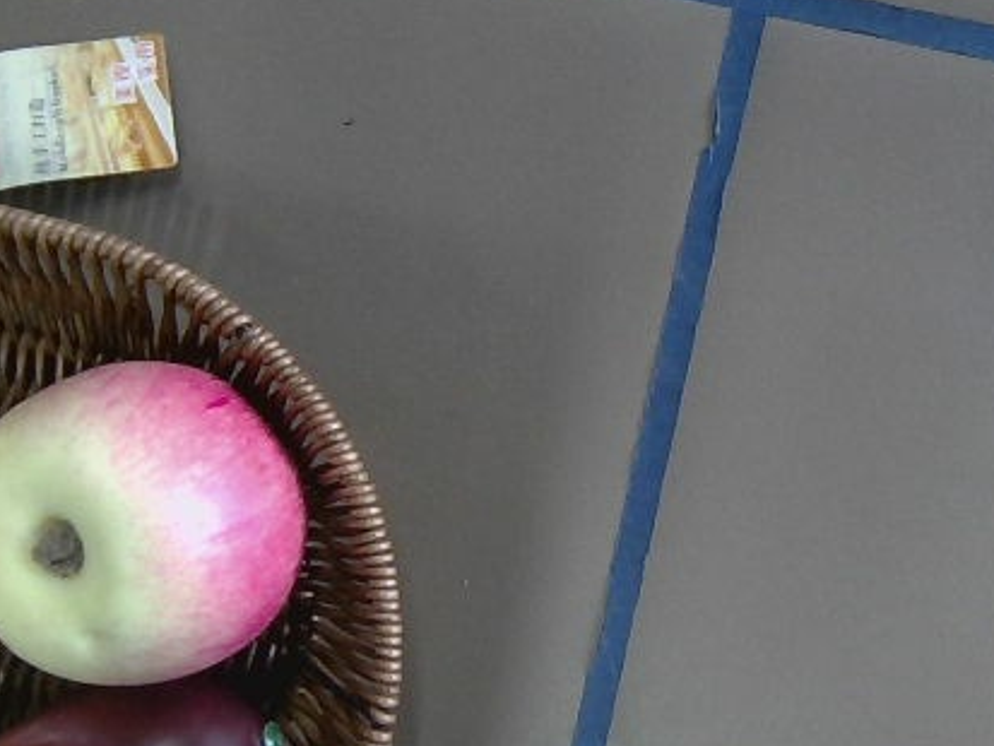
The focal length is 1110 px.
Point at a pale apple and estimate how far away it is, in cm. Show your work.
Position in the image: (128, 520)
Opposite edges: (58, 382), (202, 668)
Size in the image = √((202 - 58)² + (668 - 382)²) = 320 px
Actual size ≈ 7.8 cm
Depth = focal length · actual size / size in the image = 1110 · 7.8 / 320 = 27.1 cm
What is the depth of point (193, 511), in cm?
25.7
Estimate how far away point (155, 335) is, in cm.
30.8
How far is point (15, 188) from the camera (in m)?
0.33
